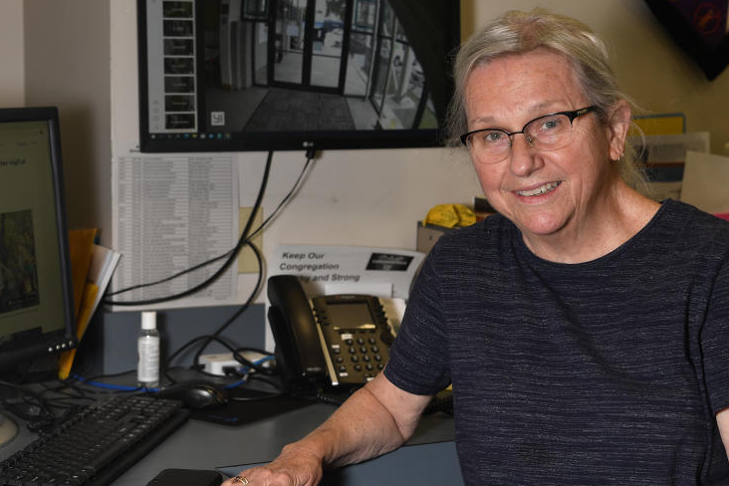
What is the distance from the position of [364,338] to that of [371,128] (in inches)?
18.2

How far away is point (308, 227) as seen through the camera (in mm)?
2096

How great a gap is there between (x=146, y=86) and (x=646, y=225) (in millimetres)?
1008

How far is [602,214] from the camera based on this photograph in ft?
4.52

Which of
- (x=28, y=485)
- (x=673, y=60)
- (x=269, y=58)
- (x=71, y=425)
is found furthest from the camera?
(x=673, y=60)

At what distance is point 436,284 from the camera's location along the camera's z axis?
151 centimetres

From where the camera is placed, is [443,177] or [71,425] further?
[443,177]

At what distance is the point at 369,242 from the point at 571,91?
880 mm

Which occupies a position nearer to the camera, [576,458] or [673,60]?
[576,458]

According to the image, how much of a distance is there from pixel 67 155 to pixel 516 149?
1.15 m

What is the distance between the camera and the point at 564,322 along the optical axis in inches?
53.3

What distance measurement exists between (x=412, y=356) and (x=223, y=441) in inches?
13.1

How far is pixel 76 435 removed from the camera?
1445mm

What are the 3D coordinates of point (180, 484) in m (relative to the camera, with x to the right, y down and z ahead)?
(-0.24, 0.32, 1.29)

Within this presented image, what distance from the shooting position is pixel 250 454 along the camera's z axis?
152 cm

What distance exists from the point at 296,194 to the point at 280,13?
38 cm

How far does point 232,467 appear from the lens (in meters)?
1.45

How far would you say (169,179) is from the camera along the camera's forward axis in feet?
6.47

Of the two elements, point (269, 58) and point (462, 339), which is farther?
point (269, 58)

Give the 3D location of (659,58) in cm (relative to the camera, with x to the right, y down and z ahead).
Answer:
(74, -46, 244)

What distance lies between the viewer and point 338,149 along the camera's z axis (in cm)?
209

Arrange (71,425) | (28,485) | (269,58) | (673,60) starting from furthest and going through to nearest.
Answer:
(673,60) > (269,58) > (71,425) > (28,485)

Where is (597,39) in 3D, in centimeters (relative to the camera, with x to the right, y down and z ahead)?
(33, -29, 138)
